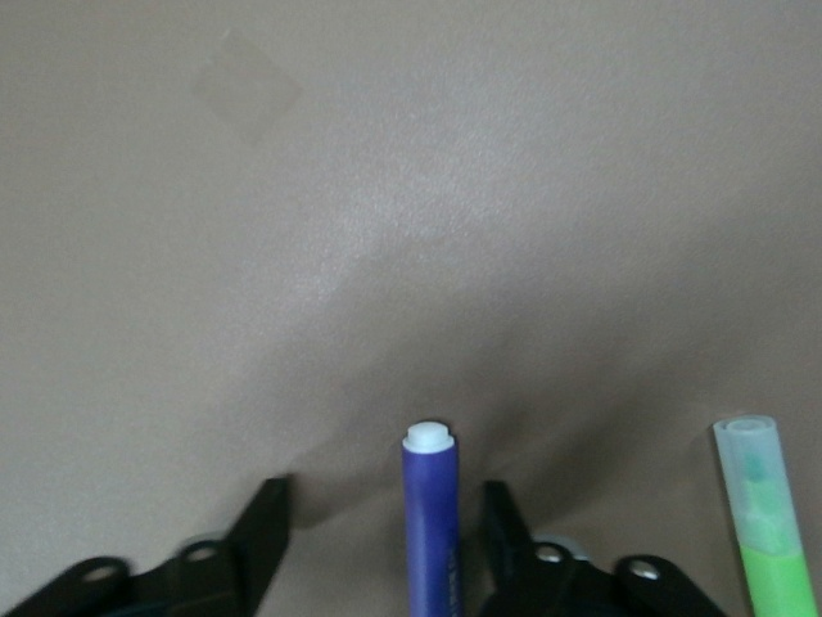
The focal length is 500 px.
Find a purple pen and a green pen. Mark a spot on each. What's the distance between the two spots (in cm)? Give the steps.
Purple pen: pixel (429, 449), depth ~ 13.5 cm
Green pen: pixel (754, 474), depth ~ 13.7 cm
Difference across the image ~ 9.1 cm
Depth difference = 13.7 - 13.5 = 0.2 cm
Straight-line distance = sqrt(difference across the image**2 + depth difference**2) = sqrt(9.1**2 + 0.2**2) = 9.1 cm
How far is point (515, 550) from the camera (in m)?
0.114
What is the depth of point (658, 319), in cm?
14.1
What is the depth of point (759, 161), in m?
0.137
